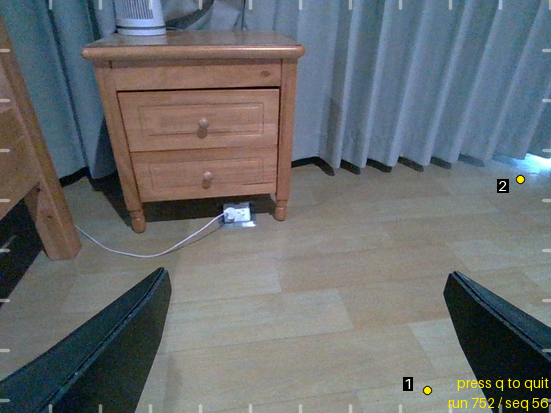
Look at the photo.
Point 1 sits 60.0 cm from the camera.
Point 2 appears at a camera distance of 135.1 cm.
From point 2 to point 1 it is 112.1 cm.
